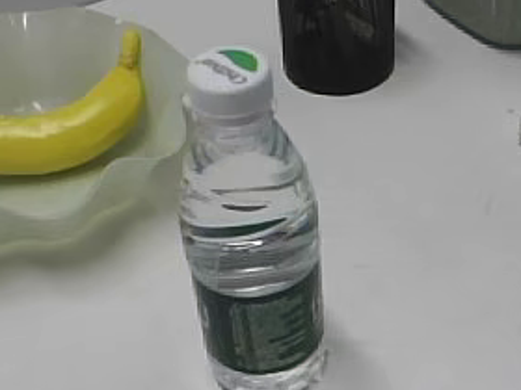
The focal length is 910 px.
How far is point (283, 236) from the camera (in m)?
0.364
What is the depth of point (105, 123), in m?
0.546
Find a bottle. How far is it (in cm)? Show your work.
Pixel: (246, 203)
Opposite edges: (181, 229), (317, 221)
Size in the image = √((317 − 181)² + (229 − 221)²) = 136 px
Actual size ≈ 5.5 cm
Distance = focal length × actual size / size in the image = 910 × 5.5 / 136 = 36.8 cm
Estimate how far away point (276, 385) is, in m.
0.424
